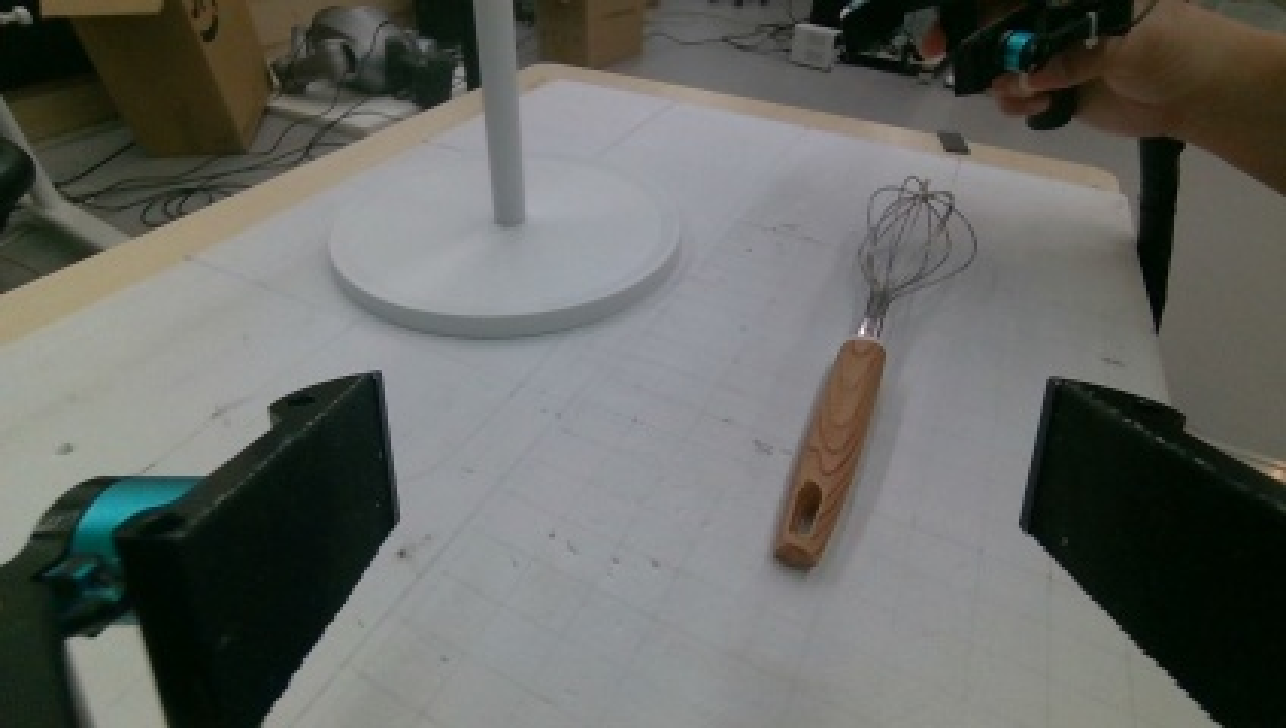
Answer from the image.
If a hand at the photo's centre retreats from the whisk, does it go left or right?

left

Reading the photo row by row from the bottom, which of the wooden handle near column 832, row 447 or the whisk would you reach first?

the wooden handle

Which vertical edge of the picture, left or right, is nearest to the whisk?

right

